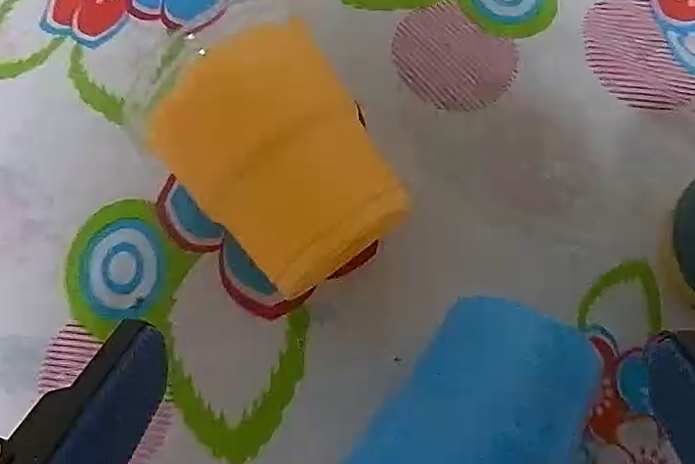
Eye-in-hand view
Input: Sweeping your eyes across this photo in one direction, from which side, right or left, should you start so that the blue cup at pixel (x=476, y=453) is seen before the orange cup at pixel (x=280, y=150)?
Output: Right.
Input: If a wiper moved rightward across the whole photo, which would it pass later, the blue cup at pixel (x=476, y=453) or the orange cup at pixel (x=280, y=150)?
Output: The blue cup.
